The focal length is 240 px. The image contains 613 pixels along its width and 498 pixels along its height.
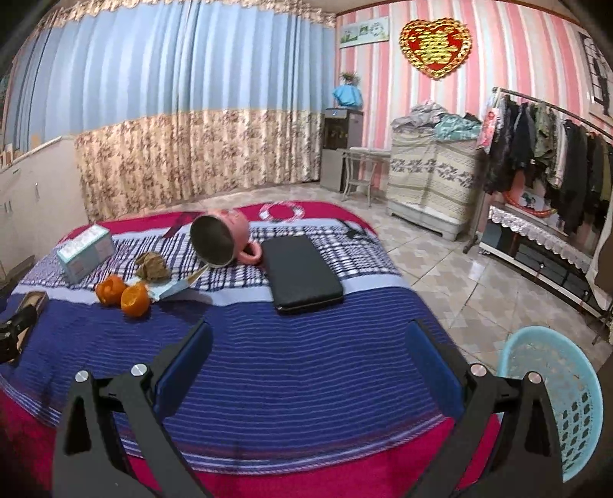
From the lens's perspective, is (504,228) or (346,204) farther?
(346,204)

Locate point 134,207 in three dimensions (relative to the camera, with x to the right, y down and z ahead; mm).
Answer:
(-1672, -434, 1807)

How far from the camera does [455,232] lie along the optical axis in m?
1.640

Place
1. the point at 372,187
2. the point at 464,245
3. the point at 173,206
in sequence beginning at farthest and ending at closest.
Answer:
1. the point at 372,187
2. the point at 173,206
3. the point at 464,245

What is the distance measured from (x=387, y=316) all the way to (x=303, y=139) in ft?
9.100

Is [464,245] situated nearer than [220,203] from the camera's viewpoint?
Yes

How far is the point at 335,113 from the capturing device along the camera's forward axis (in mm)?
2377

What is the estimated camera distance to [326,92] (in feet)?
8.161

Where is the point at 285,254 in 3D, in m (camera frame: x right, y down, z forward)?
(-0.030, 0.004, 0.325)

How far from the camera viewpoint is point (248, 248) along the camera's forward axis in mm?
347

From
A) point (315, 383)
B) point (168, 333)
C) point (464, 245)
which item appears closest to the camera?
point (315, 383)

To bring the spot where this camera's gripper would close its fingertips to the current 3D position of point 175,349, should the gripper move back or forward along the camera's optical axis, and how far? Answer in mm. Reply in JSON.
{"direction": "back", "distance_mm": 54}

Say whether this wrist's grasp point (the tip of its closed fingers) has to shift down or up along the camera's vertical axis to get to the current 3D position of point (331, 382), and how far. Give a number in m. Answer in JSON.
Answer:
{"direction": "down", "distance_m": 0.071}

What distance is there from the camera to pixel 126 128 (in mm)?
1437

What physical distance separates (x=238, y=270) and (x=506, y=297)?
4.959 ft

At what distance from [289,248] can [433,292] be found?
3.410 ft

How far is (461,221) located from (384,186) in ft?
3.012

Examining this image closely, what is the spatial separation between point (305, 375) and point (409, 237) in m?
1.704

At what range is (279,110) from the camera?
230.5 cm

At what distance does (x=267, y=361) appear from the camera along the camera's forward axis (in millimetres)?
192

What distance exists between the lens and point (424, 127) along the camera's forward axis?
1510 millimetres

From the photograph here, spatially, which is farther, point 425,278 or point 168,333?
point 425,278

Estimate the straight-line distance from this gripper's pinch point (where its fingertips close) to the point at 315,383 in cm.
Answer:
8.4

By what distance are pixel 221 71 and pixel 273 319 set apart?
99.50 inches

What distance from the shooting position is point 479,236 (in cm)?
167.6

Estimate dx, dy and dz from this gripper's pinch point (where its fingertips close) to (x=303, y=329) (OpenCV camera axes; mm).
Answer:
(-5, 40, 96)

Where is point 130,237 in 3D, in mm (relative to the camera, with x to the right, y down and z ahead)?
(-340, -28, 359)
